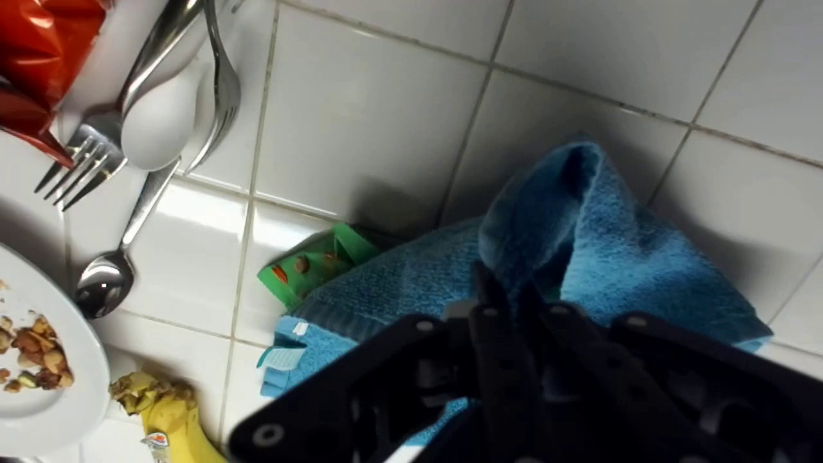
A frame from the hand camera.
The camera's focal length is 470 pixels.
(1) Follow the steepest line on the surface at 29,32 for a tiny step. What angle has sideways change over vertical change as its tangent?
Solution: Around 77°.
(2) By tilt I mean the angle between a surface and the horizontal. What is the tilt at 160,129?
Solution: Around 7°.
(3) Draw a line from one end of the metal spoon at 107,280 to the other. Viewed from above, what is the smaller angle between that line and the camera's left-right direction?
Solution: Around 50°.
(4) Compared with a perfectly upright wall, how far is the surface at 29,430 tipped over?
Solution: Around 79°.
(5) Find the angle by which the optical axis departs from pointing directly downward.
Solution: Around 26°.
